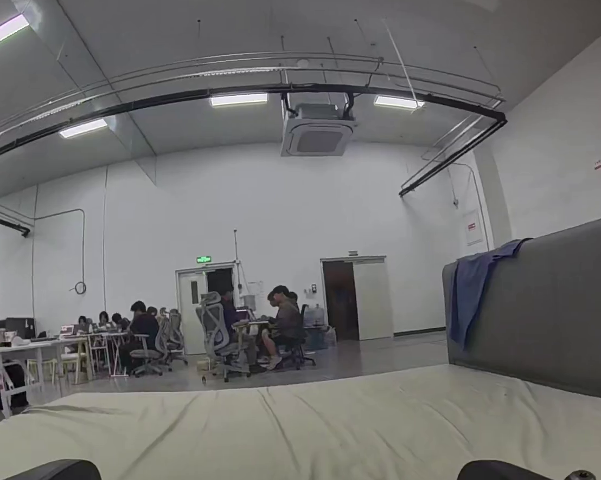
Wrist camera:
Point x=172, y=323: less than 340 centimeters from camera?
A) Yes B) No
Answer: B
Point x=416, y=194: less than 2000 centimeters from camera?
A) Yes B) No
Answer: A
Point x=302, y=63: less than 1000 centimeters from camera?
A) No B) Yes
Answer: B
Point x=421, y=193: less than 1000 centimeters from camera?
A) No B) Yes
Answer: B
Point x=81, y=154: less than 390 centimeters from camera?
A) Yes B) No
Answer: B
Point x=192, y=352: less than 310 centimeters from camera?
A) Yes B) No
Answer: B
